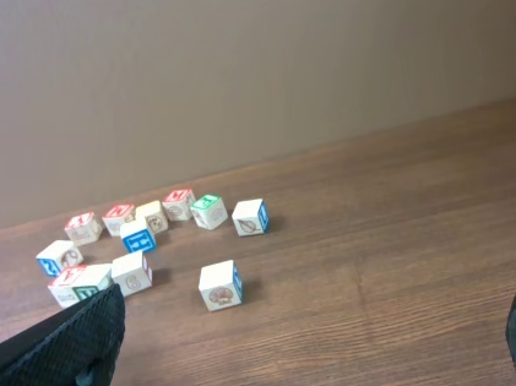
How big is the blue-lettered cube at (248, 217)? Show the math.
True size ≈ 3.8 cm
Opposite edges: (233, 220), (267, 215)
Size in the image = √((267 - 233)² + (220 - 215)²) = 34 px
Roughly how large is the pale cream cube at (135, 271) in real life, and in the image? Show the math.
True size ≈ 3.5 cm
Opposite edges: (113, 280), (148, 267)
Size in the image = √((148 - 113)² + (280 - 267)²) = 37 px
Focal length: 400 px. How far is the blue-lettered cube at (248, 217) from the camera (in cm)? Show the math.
Depth = focal length × true size / size in the image = 400 × 3.8 / 34 = 44.7 cm
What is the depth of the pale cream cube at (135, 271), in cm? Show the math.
Depth = focal length × true size / size in the image = 400 × 3.5 / 37 = 37.8 cm
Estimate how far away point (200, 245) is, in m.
0.457
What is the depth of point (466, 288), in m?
0.322
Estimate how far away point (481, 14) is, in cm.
58.7
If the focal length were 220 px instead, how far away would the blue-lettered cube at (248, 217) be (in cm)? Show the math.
Depth = focal length × true size / size in the image = 220 × 3.8 / 34 = 24.6 cm
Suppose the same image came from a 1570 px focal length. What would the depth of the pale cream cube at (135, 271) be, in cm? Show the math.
Depth = focal length × true size / size in the image = 1570 × 3.5 / 37 = 148.5 cm
